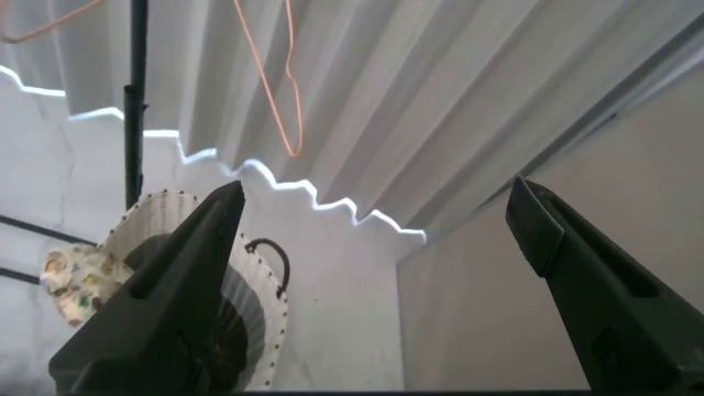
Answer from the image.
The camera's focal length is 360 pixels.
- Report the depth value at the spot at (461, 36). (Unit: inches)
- Roughly 42.0 in from the viewpoint.
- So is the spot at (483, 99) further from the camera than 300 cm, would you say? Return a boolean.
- false
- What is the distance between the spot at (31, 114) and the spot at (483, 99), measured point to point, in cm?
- Estimated: 161.2 cm.
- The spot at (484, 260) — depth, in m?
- Approximately 1.225 m.
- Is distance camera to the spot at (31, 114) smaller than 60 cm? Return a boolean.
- false
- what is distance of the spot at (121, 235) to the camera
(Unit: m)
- Roughly 0.745 m from the viewpoint.
